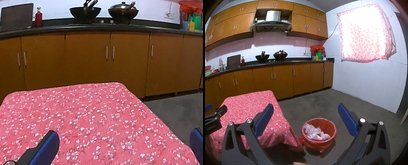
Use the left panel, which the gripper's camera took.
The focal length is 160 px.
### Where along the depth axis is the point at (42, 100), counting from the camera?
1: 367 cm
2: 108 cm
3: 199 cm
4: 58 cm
4

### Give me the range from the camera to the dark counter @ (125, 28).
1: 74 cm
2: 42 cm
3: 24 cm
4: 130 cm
4

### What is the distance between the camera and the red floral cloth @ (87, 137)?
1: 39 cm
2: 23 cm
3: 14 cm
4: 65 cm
1

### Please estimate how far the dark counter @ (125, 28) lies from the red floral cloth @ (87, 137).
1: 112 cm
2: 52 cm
1

